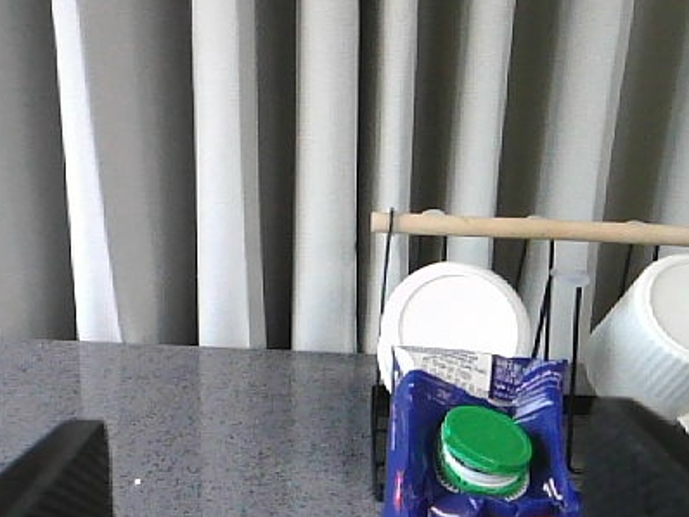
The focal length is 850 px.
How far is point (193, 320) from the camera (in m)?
0.78
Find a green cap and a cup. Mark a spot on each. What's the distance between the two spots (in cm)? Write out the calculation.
Green cap: pixel (483, 450), depth ≈ 26.6 cm
Cup: pixel (681, 338), depth ≈ 48.3 cm
Difference across the image ≈ 14.2 cm
Depth difference = 48.3 - 26.6 = 21.7 cm
Total distance = √(difference across the image² + depth difference²) = √(14.2² + 21.7²) = 25.9 cm
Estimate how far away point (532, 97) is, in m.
0.65
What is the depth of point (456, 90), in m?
0.64
